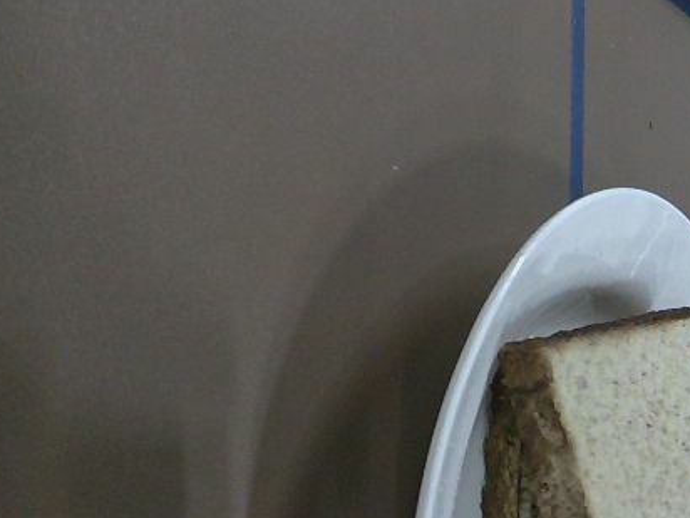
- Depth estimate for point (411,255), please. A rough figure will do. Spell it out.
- Twenty-two centimetres.
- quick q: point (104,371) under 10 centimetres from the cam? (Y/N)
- N.
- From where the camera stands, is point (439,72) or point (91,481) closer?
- Point (91,481).
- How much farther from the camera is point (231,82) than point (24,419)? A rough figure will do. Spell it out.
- Three centimetres.
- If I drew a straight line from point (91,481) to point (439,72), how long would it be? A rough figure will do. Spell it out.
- Fifteen centimetres.
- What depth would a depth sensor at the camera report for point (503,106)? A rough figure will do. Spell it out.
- Twenty-six centimetres.
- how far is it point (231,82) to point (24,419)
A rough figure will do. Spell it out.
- Eight centimetres.
